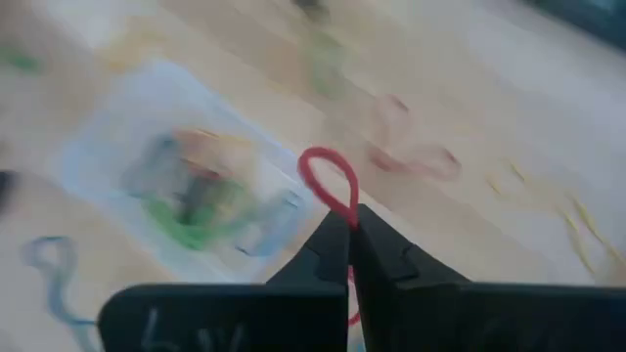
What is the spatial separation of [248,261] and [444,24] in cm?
34.6

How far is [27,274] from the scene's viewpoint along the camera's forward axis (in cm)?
32.6

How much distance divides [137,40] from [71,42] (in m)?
0.08

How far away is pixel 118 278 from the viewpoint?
321mm

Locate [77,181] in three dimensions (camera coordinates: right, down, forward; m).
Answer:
(-0.257, 0.006, 0.347)

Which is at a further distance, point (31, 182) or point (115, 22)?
point (115, 22)

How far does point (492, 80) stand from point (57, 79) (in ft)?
1.67

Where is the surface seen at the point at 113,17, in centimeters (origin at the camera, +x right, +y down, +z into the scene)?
(-24.7, -19.9, 39.4)

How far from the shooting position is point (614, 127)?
1.092 ft

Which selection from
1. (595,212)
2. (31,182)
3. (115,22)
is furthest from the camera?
(115,22)

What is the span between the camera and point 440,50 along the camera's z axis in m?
0.36

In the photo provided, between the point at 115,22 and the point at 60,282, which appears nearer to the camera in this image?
the point at 60,282

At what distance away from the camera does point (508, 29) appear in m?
0.36

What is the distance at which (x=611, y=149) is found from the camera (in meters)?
0.33

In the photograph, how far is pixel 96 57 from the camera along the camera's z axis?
382 mm

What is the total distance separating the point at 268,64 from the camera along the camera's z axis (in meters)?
0.37

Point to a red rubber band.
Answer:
(328, 181)

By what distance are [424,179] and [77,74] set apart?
0.42 m
